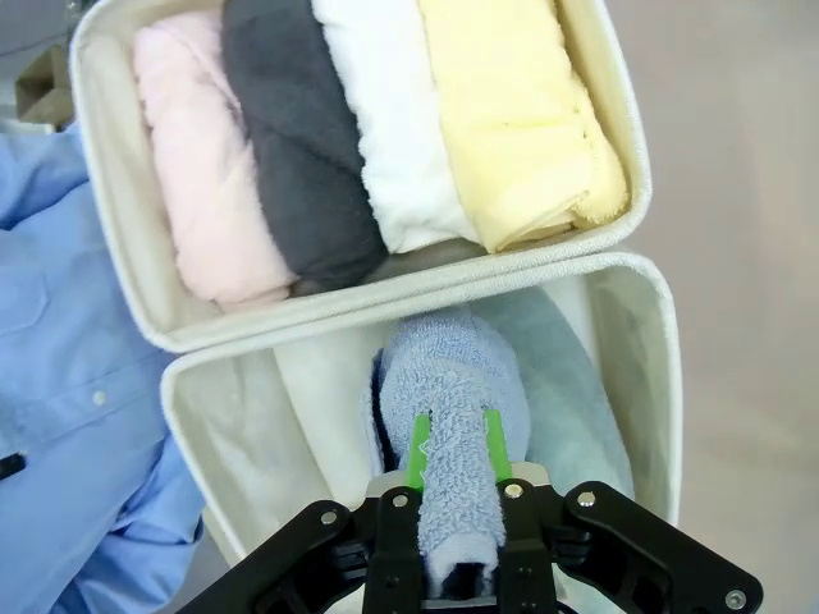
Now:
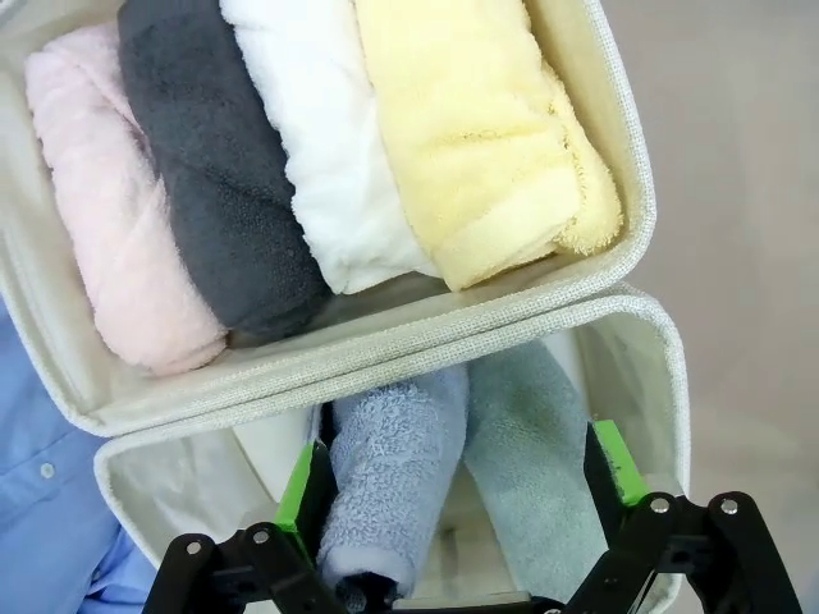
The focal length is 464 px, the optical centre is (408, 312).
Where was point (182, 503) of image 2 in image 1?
[230, 433]
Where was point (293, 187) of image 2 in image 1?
[364, 160]
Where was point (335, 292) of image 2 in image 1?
[390, 251]
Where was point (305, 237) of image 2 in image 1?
[370, 201]
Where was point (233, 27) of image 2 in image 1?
[322, 25]
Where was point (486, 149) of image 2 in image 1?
[522, 135]
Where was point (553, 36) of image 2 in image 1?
[580, 52]
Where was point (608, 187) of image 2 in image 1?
[616, 170]
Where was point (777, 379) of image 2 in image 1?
[780, 378]
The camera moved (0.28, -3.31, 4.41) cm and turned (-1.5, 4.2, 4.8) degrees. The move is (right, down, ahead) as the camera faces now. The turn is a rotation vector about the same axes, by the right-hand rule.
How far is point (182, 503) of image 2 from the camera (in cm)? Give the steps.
In image 1: (230, 433)
Lens distortion: too large to triangulate
Estimated depth ≈ 25.2 cm
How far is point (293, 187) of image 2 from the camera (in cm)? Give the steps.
In image 1: (364, 160)
Lens distortion: small
With the camera's turn undone = (364, 160) rotated by (1.5, -4.2, -4.8) degrees = (315, 150)
Disparity in y = 150 − 187 = -37 px
Pixels from centre = 150 − 312 = -162 px
Depth = (focal length × move down − pixels from centre × move ahead) / disparity = (464 × (-3.31) − (-162) × 4.41) / (-37) = (-1535.84 − (-714.42)) / (-37) = -821.42 / (-37) = 22.2 cm
